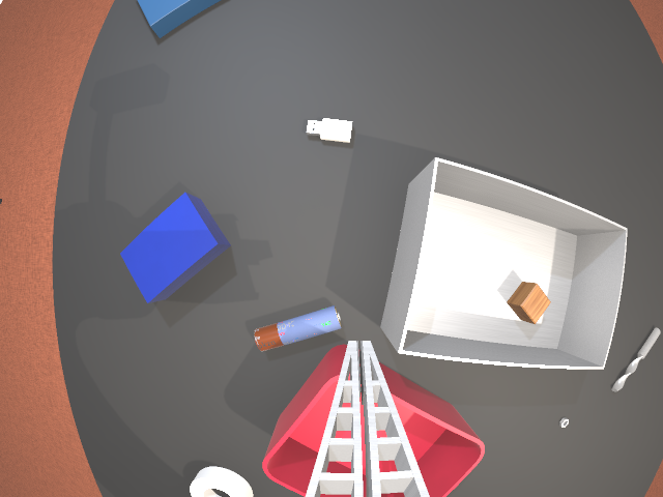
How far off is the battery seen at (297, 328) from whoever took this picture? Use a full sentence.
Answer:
The distance between the camera and the battery seen at (297, 328) comes out to 215mm.
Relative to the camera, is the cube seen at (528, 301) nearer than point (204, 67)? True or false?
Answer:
true
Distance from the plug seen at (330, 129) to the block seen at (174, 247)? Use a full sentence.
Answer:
The real-world distance between the block seen at (174, 247) and the plug seen at (330, 129) is approximately 153mm.
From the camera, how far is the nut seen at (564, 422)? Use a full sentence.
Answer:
As far as I can tell, the nut seen at (564, 422) is 226mm from the camera.
